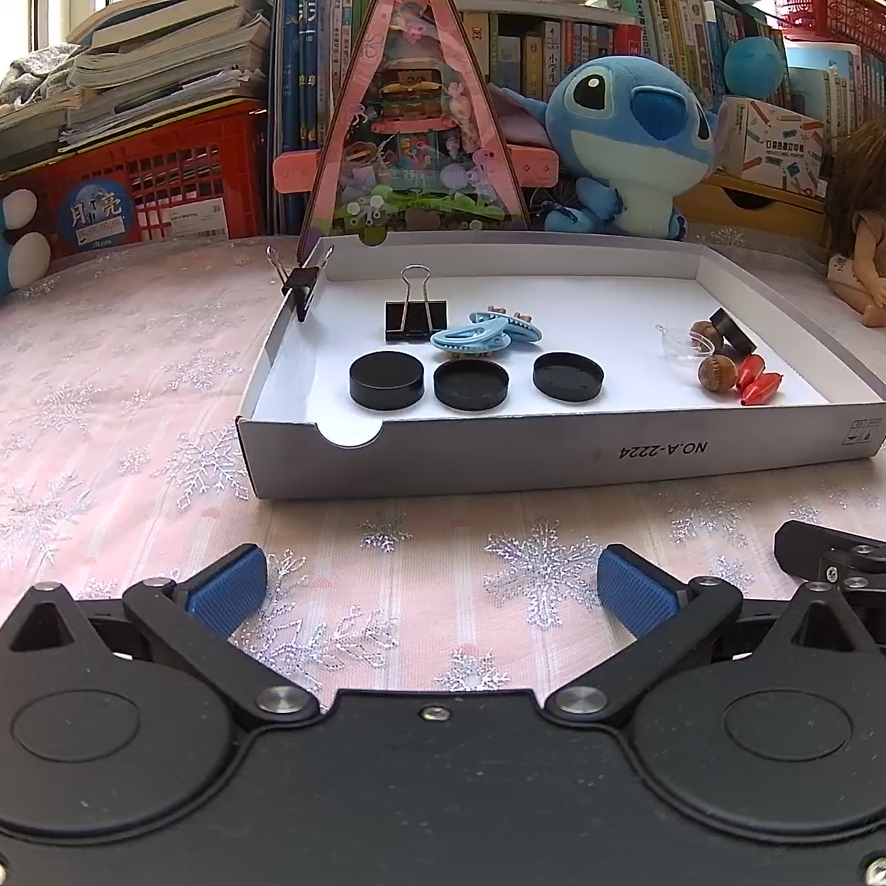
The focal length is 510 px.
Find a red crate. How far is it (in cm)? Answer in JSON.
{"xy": [205, 158], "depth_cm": 39.7}
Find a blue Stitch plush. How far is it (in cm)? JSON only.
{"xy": [625, 124], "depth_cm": 31.5}
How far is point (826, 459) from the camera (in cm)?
18.9
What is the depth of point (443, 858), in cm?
3.6
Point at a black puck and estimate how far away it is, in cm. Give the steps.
Pixel: (387, 379)
Edges: (349, 380), (422, 380)
Span in the image = 422 - 349 = 73 px
Real span ≈ 3.2 cm
Depth = focal length × real span / span in the image = 510 × 3.2 / 73 = 22.4 cm
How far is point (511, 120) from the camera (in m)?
0.388
